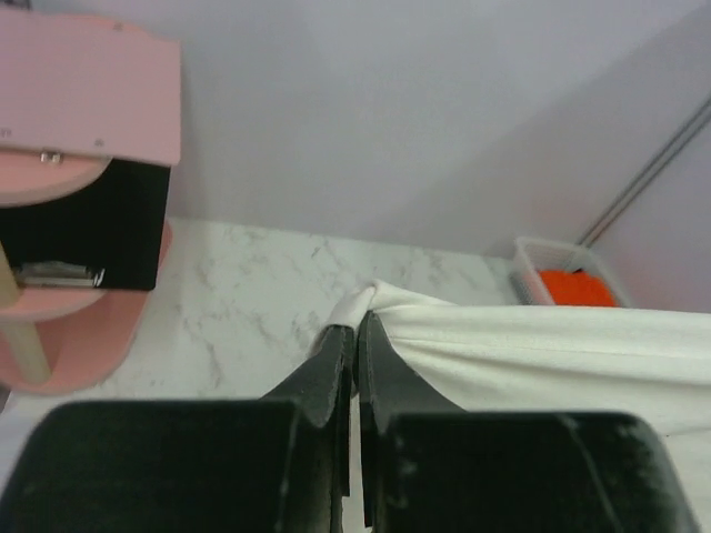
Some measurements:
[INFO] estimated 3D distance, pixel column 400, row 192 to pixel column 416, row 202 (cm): 4.8
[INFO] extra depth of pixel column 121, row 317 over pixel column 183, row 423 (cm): 64.1
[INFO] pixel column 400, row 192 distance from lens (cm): 93.6
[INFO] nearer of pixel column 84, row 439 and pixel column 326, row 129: pixel column 84, row 439
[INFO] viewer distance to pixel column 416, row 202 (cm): 96.3
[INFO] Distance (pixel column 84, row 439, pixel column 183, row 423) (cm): 0.7
